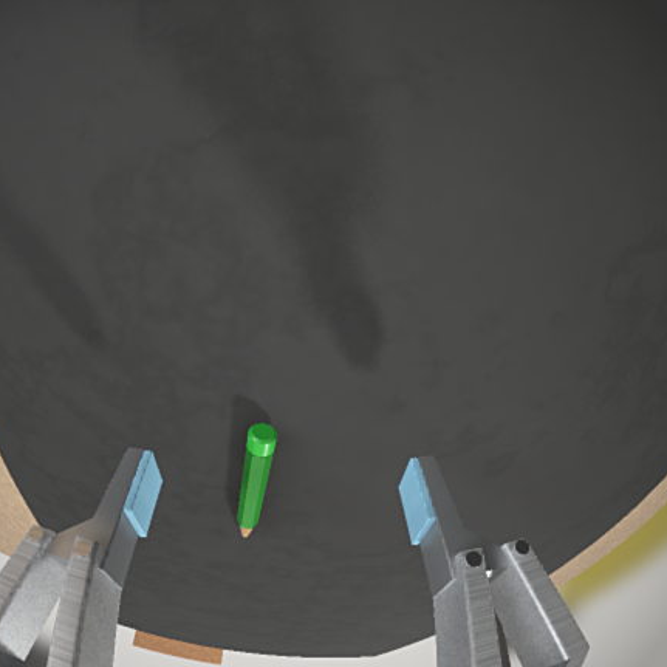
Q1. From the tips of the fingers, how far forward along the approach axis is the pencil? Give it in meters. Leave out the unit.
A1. 0.016

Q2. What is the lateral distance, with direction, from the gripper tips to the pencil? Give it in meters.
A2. left by 0.010

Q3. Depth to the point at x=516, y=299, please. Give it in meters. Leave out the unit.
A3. 0.094

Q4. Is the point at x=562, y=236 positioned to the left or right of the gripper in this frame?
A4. right

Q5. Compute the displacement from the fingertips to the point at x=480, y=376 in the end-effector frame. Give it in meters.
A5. right by 0.069, up by 0.020, forward by 0.022

